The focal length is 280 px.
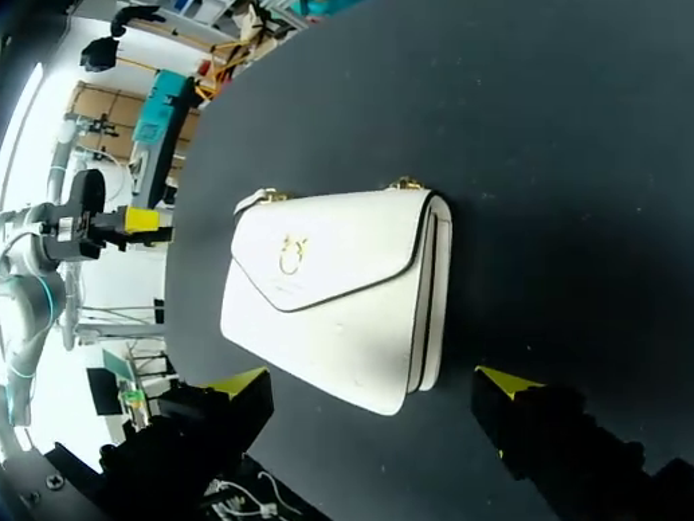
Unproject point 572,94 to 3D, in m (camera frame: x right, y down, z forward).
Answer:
(0.159, -0.123, 0.129)

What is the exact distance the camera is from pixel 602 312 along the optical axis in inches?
4.59

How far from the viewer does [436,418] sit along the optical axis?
0.18m

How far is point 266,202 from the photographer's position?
272 mm

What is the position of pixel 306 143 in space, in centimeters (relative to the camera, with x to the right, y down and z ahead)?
(-4.8, -13.5, 30.6)

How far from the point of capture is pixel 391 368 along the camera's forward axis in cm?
14.6

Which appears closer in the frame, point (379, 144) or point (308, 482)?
point (379, 144)

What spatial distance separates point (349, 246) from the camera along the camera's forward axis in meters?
0.17

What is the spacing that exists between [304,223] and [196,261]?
389 millimetres

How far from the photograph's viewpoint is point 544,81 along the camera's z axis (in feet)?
0.47

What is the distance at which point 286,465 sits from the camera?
287mm

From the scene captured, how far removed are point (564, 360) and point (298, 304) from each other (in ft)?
0.58

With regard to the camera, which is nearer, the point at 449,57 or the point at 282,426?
the point at 449,57

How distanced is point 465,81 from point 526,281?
0.550ft

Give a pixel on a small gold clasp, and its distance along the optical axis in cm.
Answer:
(290, 257), 20.0 cm

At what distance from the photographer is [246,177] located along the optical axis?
0.39 metres

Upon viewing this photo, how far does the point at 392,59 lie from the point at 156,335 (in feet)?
6.58

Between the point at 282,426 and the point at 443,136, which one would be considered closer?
the point at 443,136
